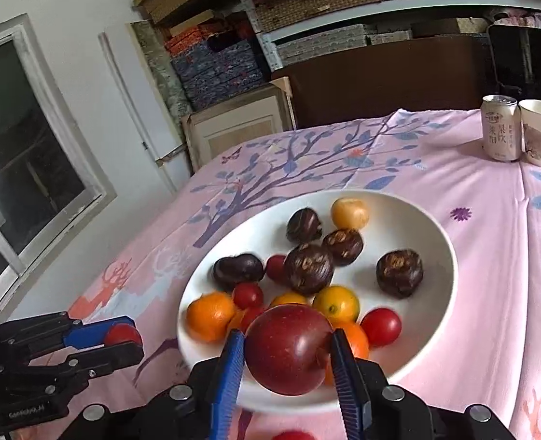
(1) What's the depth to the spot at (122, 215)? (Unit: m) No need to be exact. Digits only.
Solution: 1.3
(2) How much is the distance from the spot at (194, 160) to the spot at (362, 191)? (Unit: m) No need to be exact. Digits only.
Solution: 1.4
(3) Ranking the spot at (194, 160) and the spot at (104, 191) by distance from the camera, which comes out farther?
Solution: spot at (194, 160)
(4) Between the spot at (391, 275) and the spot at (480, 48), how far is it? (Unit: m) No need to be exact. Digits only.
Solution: 1.1
